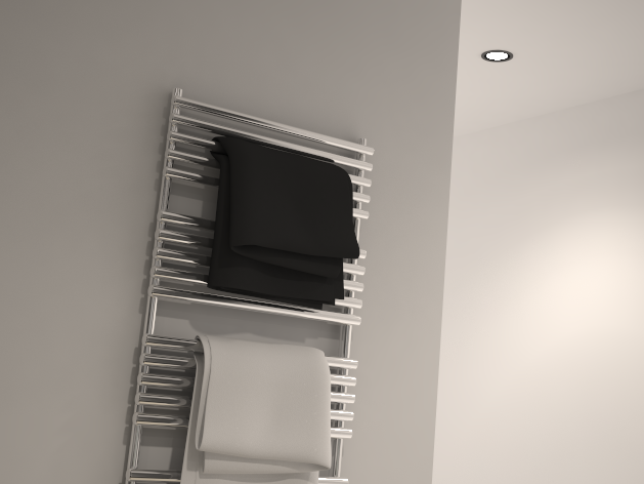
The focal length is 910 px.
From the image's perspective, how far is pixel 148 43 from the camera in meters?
1.71

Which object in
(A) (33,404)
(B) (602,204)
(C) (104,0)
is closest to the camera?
(A) (33,404)

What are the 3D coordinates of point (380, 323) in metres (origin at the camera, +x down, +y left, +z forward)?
(0.17, -0.12, 1.97)

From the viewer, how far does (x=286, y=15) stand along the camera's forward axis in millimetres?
1895

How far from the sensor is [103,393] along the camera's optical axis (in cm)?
161

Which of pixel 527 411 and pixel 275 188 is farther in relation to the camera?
pixel 527 411

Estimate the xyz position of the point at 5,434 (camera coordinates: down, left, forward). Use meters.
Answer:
(0.32, 0.53, 1.50)

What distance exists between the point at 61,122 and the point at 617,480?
7.79ft

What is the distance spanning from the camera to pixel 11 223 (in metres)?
1.53

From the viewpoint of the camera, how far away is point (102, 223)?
1.63 metres

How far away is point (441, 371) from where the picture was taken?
3960 mm

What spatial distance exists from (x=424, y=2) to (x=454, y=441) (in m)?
2.22

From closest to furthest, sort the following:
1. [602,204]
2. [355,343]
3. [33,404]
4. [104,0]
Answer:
1. [33,404]
2. [104,0]
3. [355,343]
4. [602,204]

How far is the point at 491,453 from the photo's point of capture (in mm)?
3651

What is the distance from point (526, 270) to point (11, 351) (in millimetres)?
2515

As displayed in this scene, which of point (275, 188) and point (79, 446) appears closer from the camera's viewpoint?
point (79, 446)

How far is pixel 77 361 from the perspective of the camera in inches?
62.3

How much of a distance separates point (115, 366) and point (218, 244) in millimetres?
289

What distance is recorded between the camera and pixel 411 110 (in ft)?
6.79

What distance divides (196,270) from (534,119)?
92.8 inches

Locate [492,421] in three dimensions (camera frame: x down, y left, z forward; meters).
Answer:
(0.71, -0.67, 3.67)

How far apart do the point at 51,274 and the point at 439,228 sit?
909 mm

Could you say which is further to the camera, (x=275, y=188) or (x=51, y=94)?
(x=275, y=188)
